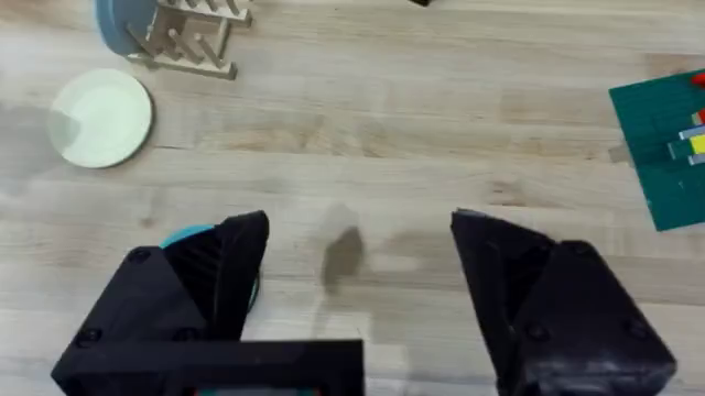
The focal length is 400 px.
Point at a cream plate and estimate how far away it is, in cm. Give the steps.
Position in the image: (101, 108)
Endpoints: (50, 118), (151, 118)
Span in pixels = 151 − 50 = 101 px
Actual span ≈ 11.8 cm
Distance = focal length × actual span ÷ span in pixels = 400 × 11.8 ÷ 101 = 46.7 cm
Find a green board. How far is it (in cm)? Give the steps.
Position in the image: (657, 103)
Endpoints: (655, 79), (686, 224)
Span in pixels = √((686 − 655)² + (224 − 79)²) = 148 px
Actual span ≈ 16.0 cm
Distance = focal length × actual span ÷ span in pixels = 400 × 16.0 ÷ 148 = 43.2 cm
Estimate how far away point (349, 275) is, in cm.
41.5
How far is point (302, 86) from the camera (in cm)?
45.4
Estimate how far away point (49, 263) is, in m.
0.426
